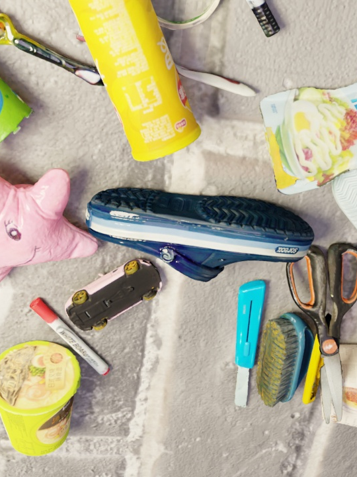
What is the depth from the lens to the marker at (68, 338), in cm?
78.0
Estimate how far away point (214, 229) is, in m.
0.617
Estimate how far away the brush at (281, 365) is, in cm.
80.6
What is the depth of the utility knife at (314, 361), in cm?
80.5
